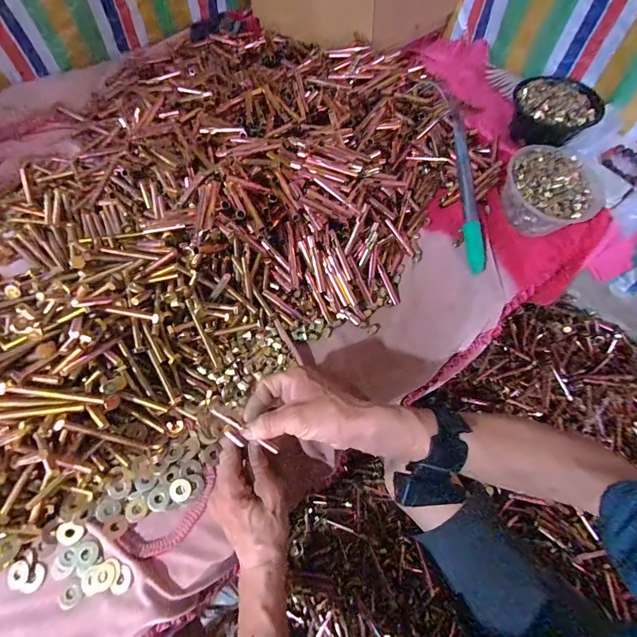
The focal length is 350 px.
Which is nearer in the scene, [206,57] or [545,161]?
[545,161]

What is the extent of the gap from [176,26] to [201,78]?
0.264m

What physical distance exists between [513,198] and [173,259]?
566 mm

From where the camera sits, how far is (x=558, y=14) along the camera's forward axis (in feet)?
2.289

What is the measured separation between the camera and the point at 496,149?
71.1cm

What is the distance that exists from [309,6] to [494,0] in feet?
1.359

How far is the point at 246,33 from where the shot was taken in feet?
2.868

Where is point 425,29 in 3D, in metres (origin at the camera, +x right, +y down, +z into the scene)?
(0.276, -0.748, 0.901)

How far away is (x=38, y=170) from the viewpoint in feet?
2.033

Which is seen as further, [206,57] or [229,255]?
[206,57]

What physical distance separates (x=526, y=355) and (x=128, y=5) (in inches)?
49.63

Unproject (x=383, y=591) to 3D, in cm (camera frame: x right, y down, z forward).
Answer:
(12.6, 52.7, 70.2)

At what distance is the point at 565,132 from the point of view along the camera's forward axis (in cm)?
66.2

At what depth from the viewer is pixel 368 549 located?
72.0 centimetres

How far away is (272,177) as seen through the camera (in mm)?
527

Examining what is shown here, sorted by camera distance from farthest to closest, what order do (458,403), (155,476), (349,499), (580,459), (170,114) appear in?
(458,403)
(349,499)
(170,114)
(155,476)
(580,459)

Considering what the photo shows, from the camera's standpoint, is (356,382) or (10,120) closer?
(356,382)

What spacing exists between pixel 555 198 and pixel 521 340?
0.446m

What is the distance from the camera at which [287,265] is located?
52.9 centimetres

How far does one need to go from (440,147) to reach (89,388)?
0.685 meters

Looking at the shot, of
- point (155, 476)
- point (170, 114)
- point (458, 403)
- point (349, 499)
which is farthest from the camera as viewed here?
point (458, 403)

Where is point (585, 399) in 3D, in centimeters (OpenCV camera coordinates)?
(65.8, 19.8, 89.1)

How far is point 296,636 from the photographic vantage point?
2.285ft
